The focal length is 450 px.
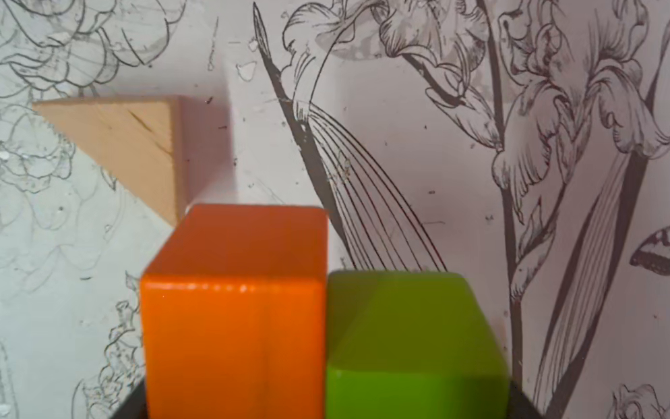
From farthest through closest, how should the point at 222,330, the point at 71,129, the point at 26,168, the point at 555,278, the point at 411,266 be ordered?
the point at 555,278 → the point at 411,266 → the point at 26,168 → the point at 71,129 → the point at 222,330

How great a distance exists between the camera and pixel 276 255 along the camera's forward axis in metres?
0.078

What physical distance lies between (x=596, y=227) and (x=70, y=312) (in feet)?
0.761

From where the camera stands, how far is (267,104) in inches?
6.90

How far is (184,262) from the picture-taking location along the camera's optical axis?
0.076 metres

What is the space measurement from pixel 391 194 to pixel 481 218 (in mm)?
45

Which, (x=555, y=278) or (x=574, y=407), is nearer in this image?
(x=555, y=278)

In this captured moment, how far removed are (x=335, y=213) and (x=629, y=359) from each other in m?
0.174

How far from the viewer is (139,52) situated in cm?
16.0

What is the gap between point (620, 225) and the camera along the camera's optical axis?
0.230m

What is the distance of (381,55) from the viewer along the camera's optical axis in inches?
7.13

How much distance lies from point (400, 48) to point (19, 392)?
19.1 cm

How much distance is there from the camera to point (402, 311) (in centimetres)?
8.9

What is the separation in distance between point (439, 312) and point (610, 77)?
179 millimetres

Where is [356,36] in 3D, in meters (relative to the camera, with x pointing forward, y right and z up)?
(0.177, 0.009, 0.066)

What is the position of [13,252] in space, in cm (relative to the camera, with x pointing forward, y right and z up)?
(16.6, -11.7, -1.4)

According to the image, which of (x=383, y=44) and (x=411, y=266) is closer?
(x=383, y=44)

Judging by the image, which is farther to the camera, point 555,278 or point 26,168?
point 555,278

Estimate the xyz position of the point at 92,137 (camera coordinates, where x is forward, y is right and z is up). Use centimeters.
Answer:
(13.7, -7.5, 2.1)

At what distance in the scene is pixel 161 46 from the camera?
16.1cm

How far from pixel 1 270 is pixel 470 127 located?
19.0 cm

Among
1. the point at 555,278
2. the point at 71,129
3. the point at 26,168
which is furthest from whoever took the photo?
the point at 555,278

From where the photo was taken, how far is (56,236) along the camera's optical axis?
16.9 cm
